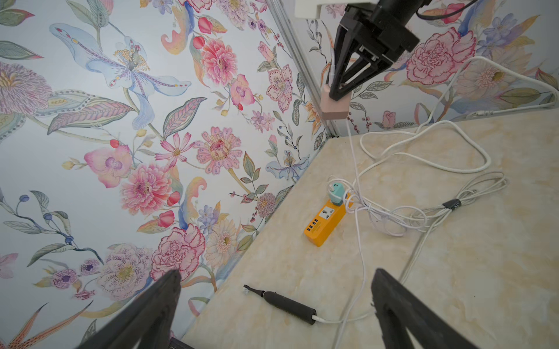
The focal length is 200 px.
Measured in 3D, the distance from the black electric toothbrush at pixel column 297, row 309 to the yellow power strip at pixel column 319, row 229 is 17.4 cm.
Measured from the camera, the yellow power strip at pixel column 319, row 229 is 50.0 cm away.
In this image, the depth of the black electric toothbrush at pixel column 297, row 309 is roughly 39.0 cm.
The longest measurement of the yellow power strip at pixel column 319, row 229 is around 11.5 cm.
